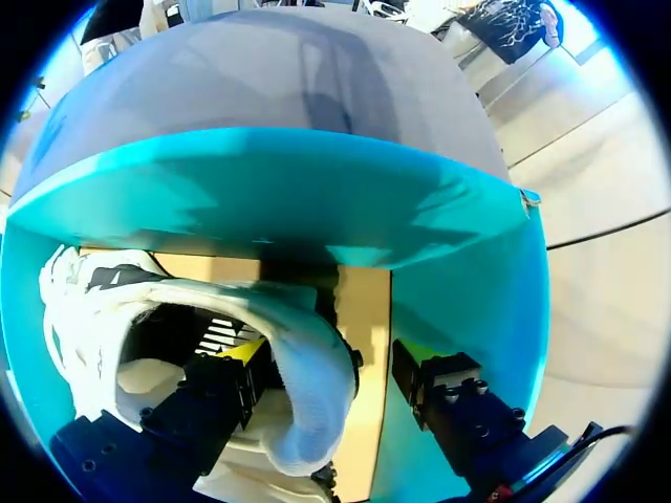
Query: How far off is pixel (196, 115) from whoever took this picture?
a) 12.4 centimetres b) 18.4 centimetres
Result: b) 18.4 centimetres
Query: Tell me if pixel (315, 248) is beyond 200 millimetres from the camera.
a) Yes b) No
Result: b) No
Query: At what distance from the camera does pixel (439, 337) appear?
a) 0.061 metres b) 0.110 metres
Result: b) 0.110 metres
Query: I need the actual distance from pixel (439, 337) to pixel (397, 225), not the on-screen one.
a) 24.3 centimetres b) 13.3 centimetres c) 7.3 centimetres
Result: c) 7.3 centimetres
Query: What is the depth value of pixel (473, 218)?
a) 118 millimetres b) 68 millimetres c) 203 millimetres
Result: b) 68 millimetres
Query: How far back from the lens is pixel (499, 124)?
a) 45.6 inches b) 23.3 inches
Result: a) 45.6 inches
